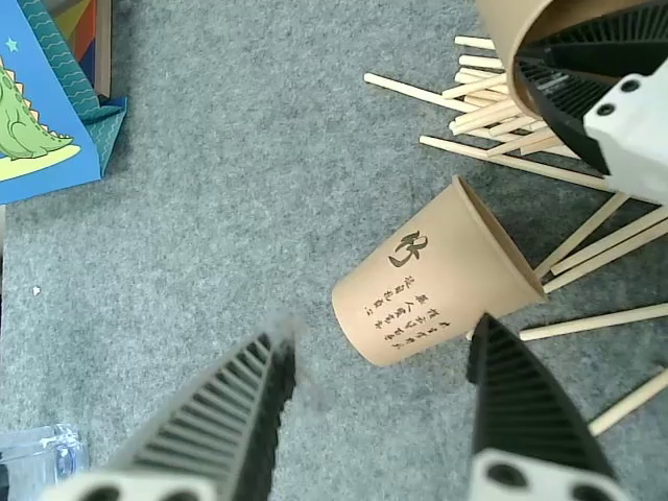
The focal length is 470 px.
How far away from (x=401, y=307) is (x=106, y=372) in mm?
261

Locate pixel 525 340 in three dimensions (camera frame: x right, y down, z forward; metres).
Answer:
(0.104, 0.048, 0.253)

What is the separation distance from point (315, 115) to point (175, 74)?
0.469 feet

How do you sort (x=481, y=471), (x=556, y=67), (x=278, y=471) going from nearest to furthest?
(x=481, y=471) < (x=556, y=67) < (x=278, y=471)

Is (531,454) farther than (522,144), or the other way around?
(522,144)

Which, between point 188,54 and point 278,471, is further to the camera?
point 188,54

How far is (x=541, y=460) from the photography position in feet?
0.256

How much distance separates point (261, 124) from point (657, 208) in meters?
0.253

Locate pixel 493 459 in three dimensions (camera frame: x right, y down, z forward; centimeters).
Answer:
(2.6, 3.4, 7.8)

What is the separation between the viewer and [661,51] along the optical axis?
0.163 m

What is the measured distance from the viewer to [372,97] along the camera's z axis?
0.314 meters

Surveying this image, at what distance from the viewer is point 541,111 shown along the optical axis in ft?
0.602

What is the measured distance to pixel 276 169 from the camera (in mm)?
336

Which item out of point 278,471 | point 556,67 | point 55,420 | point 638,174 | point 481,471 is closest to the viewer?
point 481,471

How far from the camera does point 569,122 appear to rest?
0.165 m

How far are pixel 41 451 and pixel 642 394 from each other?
385 millimetres

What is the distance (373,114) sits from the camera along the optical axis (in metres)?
0.311

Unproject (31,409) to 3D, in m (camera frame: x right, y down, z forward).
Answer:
(-0.250, 0.132, 0.393)

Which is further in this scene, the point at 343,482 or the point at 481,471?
the point at 343,482

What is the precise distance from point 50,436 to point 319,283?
0.788ft

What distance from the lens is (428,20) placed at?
30.9cm

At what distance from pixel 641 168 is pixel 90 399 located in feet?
1.271

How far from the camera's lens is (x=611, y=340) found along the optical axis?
239 mm
